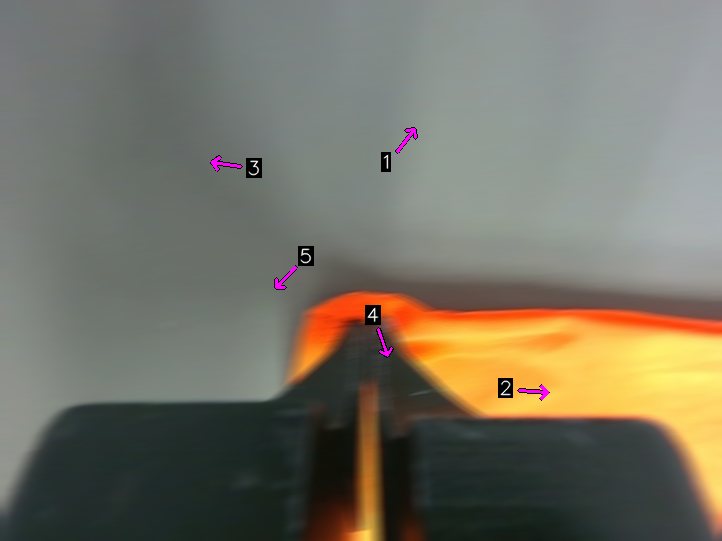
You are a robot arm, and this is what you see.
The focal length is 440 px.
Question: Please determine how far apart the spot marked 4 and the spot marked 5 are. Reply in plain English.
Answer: Straight-line distance, the spot marked 4 to the spot marked 5: 2.6 in.

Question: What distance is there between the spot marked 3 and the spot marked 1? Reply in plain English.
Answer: Measured in 3D, the distance from the spot marked 3 to the spot marked 1 is 2.6 in.

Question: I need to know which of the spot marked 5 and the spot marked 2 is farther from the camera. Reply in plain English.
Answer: Ranking the spot marked 5 and the spot marked 2 by depth, the farther comes out as the spot marked 2.

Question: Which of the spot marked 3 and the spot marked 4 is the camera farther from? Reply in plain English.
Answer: Comparing how far the spot marked 3 and the spot marked 4 are from the camera, the farther is the spot marked 3.

